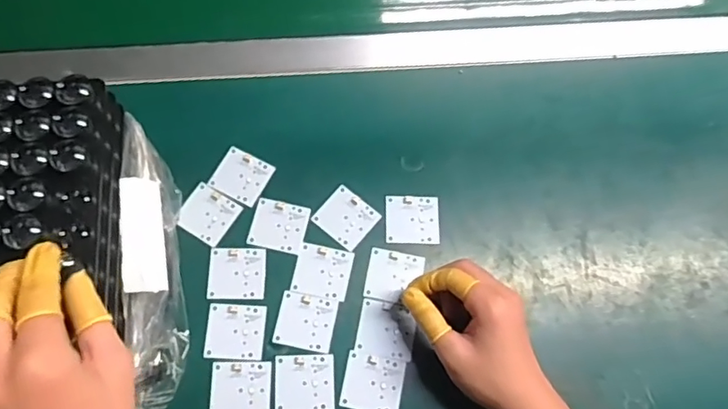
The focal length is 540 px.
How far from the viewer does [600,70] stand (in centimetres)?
52.4

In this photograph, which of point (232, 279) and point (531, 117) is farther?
point (531, 117)

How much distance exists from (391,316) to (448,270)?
70 mm

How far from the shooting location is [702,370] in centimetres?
45.2

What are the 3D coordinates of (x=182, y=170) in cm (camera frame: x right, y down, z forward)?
(-16.5, -3.1, 49.0)

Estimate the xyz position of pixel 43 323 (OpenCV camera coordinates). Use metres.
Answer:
(-0.154, 0.057, 0.258)

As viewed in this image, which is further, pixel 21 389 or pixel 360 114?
pixel 360 114

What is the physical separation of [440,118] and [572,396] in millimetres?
265

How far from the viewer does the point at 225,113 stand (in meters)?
0.505

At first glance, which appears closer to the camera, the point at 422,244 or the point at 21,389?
the point at 21,389

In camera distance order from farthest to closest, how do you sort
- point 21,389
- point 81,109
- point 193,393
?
point 193,393, point 81,109, point 21,389

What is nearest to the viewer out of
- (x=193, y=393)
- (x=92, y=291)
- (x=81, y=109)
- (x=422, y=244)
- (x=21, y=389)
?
(x=21, y=389)

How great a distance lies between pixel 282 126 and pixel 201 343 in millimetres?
207

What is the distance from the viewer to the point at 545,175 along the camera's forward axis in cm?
50.3

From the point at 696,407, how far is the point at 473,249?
0.210 metres

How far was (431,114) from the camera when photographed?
0.518 m

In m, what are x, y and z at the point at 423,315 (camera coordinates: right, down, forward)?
(0.046, 0.085, 0.420)

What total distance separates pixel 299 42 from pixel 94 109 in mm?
266

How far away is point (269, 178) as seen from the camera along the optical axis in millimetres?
496

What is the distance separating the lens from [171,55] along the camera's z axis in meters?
0.535

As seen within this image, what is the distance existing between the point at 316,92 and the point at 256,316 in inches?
8.41

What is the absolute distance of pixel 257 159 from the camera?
1.647 ft

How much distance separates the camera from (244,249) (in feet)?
1.551
